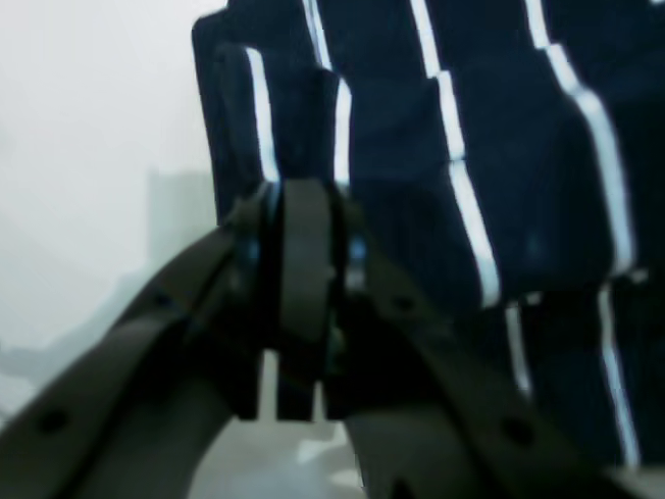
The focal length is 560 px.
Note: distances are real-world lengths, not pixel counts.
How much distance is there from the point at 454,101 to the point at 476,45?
0.73 inches

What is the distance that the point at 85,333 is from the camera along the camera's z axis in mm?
205

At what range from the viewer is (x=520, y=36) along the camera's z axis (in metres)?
0.172

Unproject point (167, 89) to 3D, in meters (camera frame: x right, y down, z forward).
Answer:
(-0.053, -0.052, 0.175)

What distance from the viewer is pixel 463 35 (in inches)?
6.78

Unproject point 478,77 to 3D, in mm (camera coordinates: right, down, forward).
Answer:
(45, -53, 173)

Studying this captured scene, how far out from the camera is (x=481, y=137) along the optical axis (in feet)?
0.559

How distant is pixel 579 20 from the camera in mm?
169

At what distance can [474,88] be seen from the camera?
0.173 m

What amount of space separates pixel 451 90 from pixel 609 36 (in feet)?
0.156

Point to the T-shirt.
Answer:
(555, 132)

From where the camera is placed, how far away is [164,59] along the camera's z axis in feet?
0.567

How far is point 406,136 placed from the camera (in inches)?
6.87
